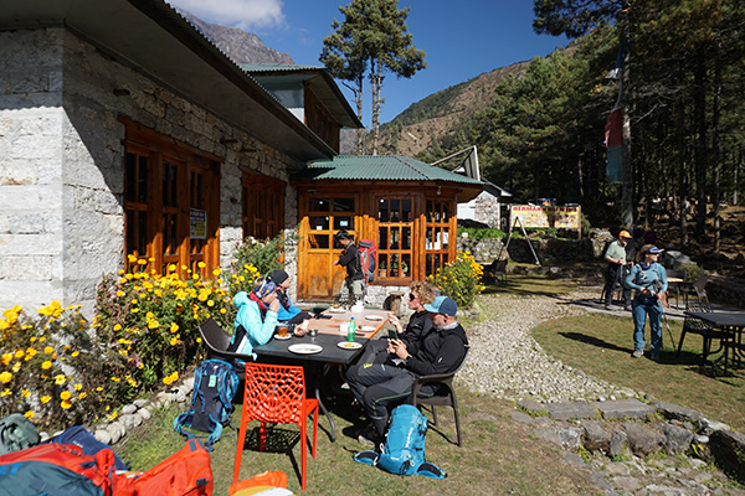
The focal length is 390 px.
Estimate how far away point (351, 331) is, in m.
4.28
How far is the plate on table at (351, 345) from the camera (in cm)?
400.6
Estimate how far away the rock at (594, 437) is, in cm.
399.2
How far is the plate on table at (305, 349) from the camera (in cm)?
382.8
